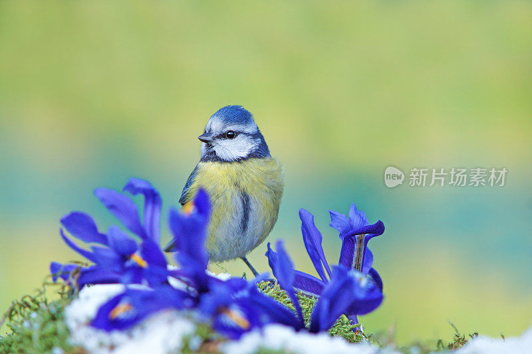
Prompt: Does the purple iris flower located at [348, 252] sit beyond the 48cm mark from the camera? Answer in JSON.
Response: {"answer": false}

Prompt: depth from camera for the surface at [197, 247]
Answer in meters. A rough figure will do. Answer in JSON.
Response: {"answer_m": 0.28}

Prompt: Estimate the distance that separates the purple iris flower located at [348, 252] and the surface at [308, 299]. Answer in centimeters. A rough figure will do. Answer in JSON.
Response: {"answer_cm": 3}

